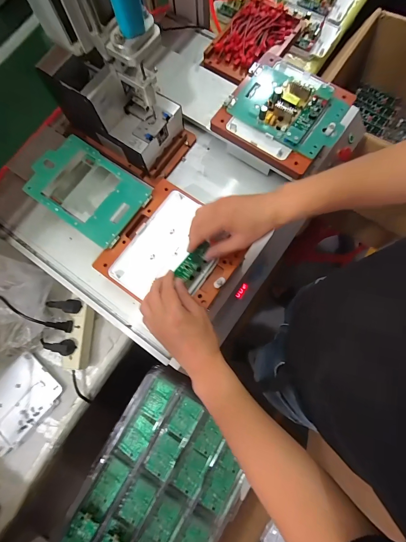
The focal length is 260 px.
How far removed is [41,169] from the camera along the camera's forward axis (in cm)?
46.5

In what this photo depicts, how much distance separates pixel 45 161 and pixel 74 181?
58 mm

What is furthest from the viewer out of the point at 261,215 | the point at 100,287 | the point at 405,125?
the point at 405,125

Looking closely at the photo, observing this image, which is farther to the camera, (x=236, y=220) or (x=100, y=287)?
(x=100, y=287)

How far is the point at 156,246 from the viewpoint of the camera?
1.463 feet

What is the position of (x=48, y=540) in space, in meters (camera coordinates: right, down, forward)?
(-0.424, 0.742, 0.726)

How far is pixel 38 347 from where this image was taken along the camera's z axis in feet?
1.997

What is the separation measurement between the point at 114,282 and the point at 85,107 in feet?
0.964

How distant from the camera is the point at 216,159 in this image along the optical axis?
0.549 m

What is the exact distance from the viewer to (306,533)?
250 millimetres

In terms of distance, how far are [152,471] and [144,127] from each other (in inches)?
32.48

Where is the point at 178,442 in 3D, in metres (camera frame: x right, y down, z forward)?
(-0.066, 0.459, 0.706)

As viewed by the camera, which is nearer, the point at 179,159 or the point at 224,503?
the point at 179,159

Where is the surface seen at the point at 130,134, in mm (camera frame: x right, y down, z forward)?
(-132, -248, 480)

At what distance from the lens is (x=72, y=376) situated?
0.607 metres

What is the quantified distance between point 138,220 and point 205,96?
0.317m

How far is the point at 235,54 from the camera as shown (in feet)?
1.901

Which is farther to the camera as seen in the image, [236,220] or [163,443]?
[163,443]

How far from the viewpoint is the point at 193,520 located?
67.1cm

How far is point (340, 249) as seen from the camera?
135.6cm

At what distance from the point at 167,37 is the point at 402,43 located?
2.141 feet

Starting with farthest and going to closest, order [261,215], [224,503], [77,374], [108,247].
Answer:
[224,503] > [77,374] > [108,247] > [261,215]

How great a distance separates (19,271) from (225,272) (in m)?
0.469
